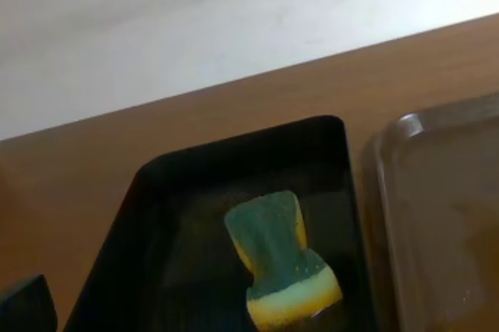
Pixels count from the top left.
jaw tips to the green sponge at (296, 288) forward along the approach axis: 0.14 metres
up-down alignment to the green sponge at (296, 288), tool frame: 0.13 metres down
